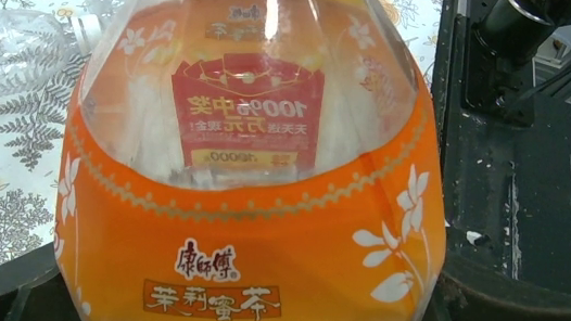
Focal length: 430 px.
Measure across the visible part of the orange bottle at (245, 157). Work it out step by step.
Real size ≈ 6.5 cm
Endpoints: (63, 157), (438, 157)
Size in pixels = 438 − 63 = 375 px
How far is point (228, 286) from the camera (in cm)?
6.3
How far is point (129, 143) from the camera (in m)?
0.068
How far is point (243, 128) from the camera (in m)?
0.066
